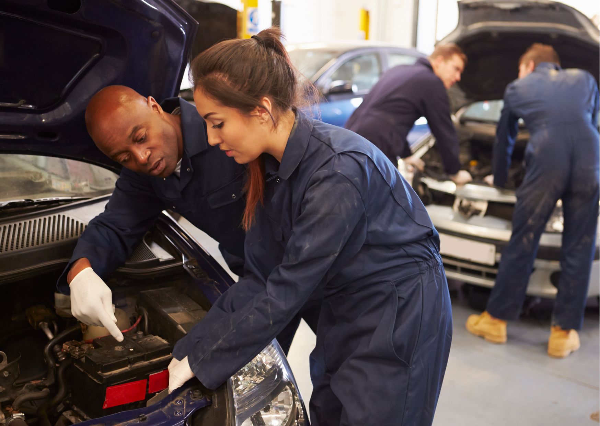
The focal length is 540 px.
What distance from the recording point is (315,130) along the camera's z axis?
4.09 feet

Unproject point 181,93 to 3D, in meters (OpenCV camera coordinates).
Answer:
(-0.88, -0.88, 3.99)

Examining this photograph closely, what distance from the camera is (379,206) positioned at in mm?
1217

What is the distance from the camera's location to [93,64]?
161 centimetres

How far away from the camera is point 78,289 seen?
1.44 meters

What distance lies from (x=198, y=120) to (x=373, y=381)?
0.91 m

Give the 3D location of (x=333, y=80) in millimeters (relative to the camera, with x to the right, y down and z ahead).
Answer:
(323, -1277, 5191)

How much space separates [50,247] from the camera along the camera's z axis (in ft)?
5.20

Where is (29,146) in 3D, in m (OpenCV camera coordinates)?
(-0.83, -0.21, 1.66)

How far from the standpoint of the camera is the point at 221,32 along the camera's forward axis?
4.64 m

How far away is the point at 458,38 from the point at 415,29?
19.7 feet

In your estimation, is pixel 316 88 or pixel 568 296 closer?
pixel 316 88

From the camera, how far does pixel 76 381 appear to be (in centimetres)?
138

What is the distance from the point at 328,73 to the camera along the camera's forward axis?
5.03 metres

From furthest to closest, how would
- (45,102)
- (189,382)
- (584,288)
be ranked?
(584,288) > (45,102) > (189,382)

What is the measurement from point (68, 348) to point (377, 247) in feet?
2.87

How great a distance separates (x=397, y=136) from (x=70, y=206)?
5.96ft

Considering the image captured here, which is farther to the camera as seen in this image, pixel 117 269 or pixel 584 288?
pixel 584 288

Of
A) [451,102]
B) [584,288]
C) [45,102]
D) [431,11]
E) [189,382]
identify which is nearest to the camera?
[189,382]

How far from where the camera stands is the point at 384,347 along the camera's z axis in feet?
4.03

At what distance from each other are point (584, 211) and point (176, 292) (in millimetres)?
2089

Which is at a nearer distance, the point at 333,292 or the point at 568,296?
the point at 333,292

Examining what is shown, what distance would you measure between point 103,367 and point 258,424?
39 centimetres
